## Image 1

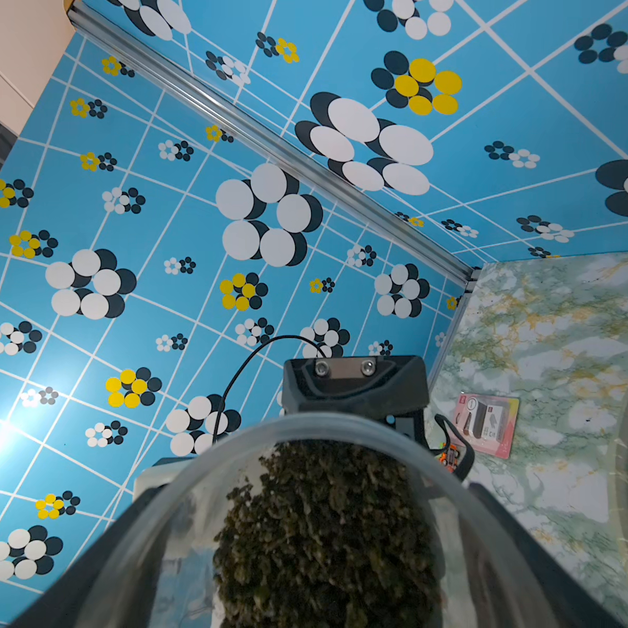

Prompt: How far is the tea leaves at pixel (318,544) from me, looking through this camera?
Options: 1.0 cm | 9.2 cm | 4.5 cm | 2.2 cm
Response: 9.2 cm

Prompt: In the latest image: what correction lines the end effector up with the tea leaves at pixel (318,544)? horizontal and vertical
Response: right 0.5 cm, down 0.5 cm

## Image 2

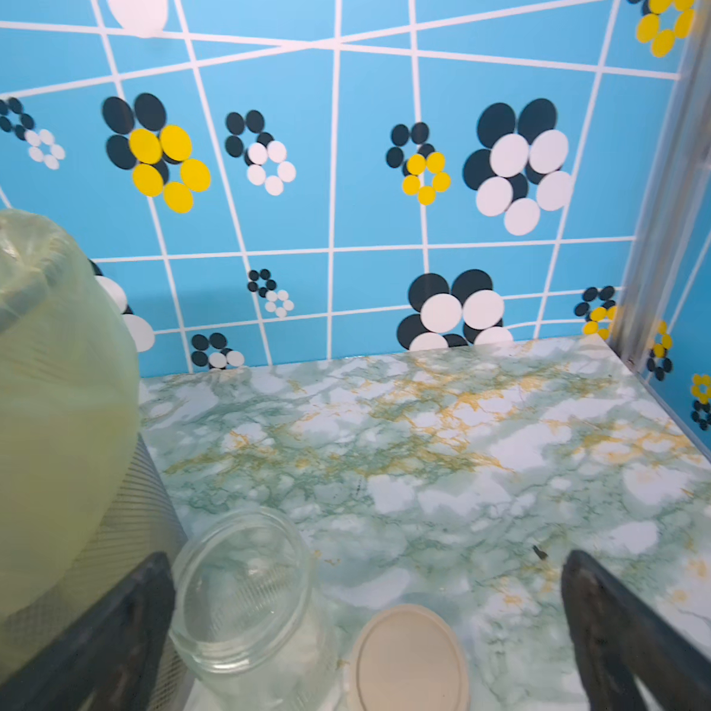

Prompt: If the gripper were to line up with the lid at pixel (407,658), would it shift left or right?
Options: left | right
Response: right

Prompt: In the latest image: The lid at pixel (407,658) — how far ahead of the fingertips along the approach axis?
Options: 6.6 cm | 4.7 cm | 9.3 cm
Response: 9.3 cm

